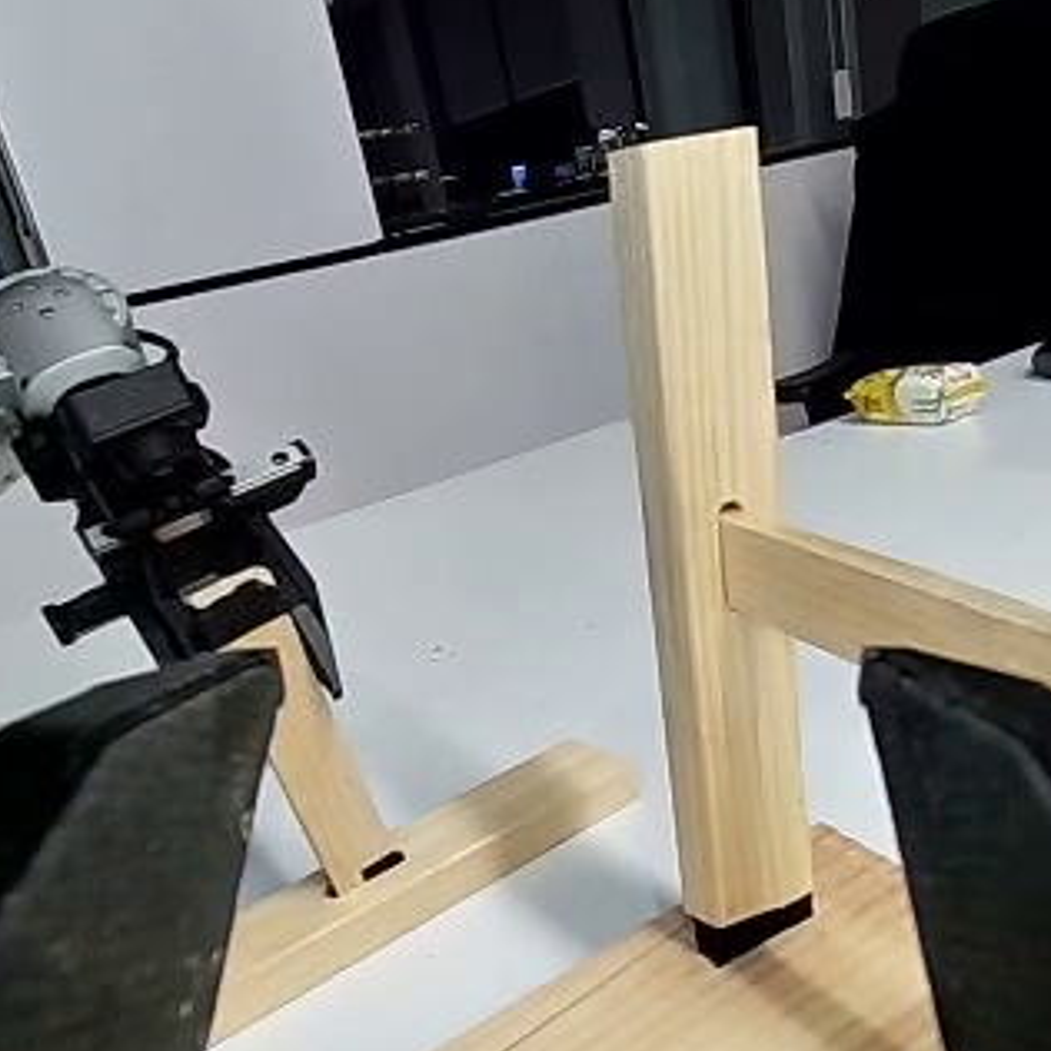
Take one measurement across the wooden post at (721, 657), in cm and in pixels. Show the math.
Actual size ~ 21.5 cm
Edges: (683, 141), (743, 950)
Size in pixels = sqrt((743 - 683)**2 + (950 - 141)**2) = 811 px
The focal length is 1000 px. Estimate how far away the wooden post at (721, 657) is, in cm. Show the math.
Distance from the camera = focal length * actual size / size in pixels = 1000 * 21.5 / 811 = 26.5 cm
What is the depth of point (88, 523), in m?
0.35
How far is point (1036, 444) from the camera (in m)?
0.73
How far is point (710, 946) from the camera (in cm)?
28.5
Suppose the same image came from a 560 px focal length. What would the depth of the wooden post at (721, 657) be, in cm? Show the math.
Distance from the camera = focal length * actual size / size in pixels = 560 * 21.5 / 811 = 14.8 cm
